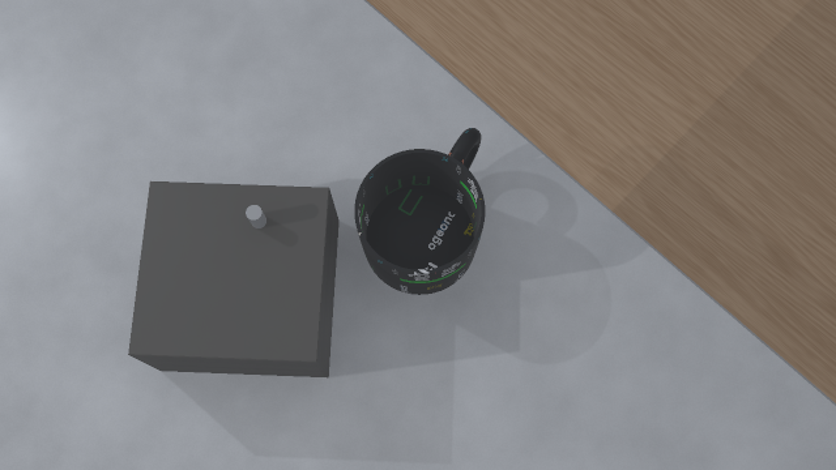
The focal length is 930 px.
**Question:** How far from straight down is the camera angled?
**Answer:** 16 degrees

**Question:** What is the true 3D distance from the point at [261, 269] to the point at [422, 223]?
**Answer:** 11 cm

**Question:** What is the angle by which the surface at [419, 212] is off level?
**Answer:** 0 degrees

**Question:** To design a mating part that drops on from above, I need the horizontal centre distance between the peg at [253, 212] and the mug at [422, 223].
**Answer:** 9 cm

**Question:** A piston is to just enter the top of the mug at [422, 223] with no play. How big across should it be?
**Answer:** 7 cm

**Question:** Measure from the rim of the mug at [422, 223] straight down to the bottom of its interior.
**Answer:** 5 cm

